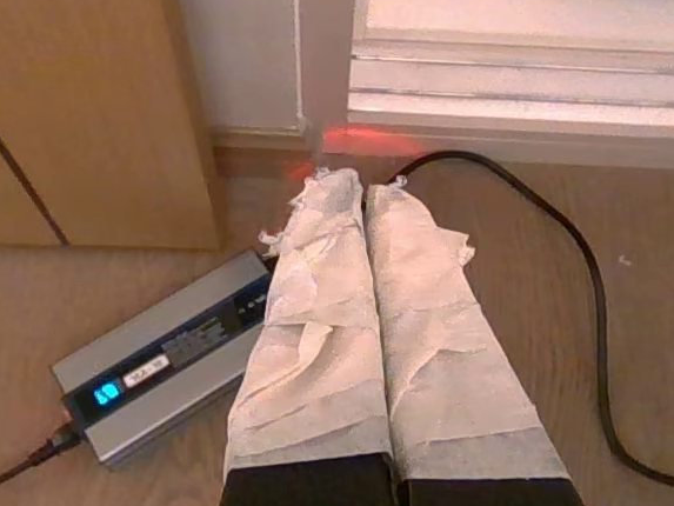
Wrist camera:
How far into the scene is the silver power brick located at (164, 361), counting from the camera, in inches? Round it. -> 27 in.
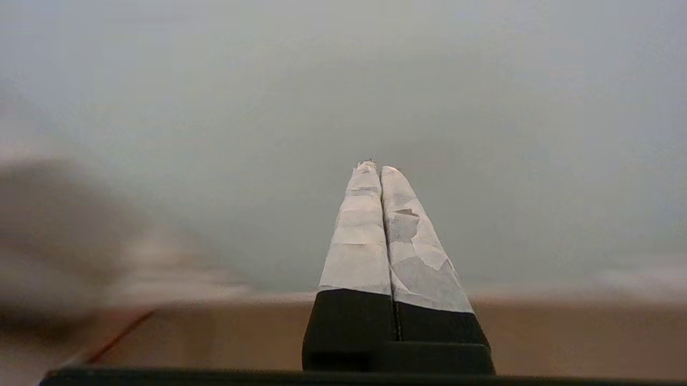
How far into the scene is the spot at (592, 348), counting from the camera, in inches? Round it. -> 32 in.
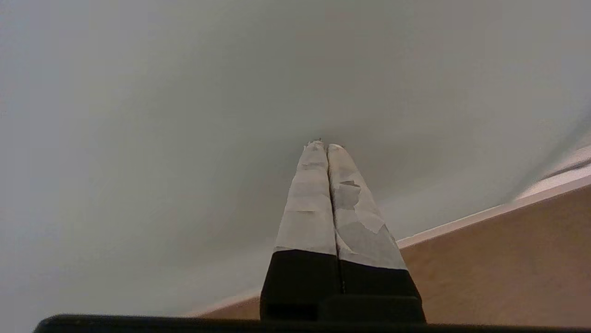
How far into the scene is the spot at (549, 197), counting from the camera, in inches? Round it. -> 24 in.
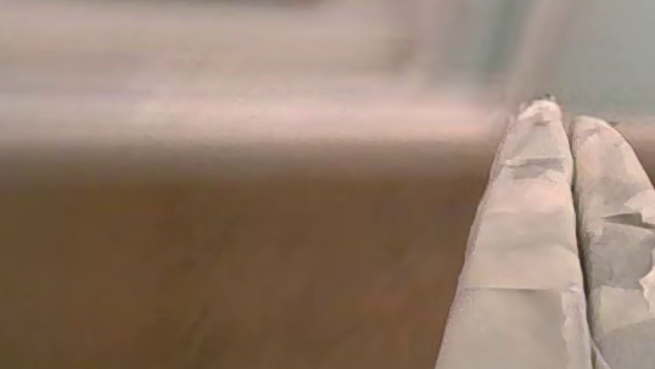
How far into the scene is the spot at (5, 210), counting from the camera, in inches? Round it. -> 36 in.
